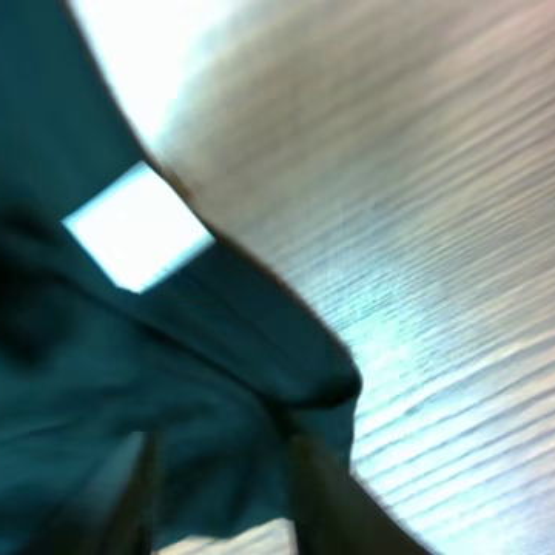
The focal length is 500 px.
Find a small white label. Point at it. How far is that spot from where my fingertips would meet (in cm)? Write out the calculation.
Where the fingertips would meet: pixel (221, 459), depth ≈ 9.5 cm
Small white label: pixel (136, 225), depth ≈ 15.0 cm
Ahead = object depth - fingertip depth = 15.0 - 9.5 = 5.5 cm
Right of the fingertips ≈ -2.6 cm
Down from the fingertips ≈ -5.0 cm
Straight-line distance = √(ahead² + right² + down²) = √(5.5² + (-2.6)² + (-5.0)²) = 7.9 cm
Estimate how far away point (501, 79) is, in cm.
13.3
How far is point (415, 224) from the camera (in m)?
0.15
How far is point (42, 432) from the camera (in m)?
0.18
